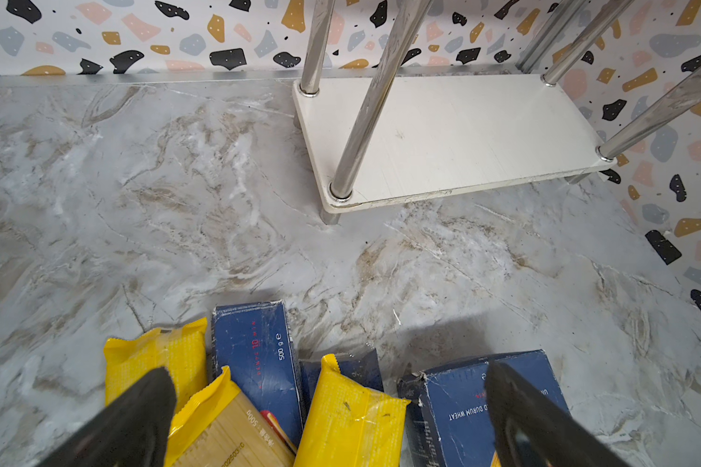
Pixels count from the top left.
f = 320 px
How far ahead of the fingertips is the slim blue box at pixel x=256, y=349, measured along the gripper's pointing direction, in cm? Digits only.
14.8
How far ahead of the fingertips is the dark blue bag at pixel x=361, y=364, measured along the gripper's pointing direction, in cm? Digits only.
15.7
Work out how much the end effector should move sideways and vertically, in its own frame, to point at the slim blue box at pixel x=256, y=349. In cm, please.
7.1 to the left, then 16.4 down
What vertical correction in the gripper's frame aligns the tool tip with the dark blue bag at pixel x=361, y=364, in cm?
19.5 down
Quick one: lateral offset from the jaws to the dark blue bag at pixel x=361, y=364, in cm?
3.1 to the right
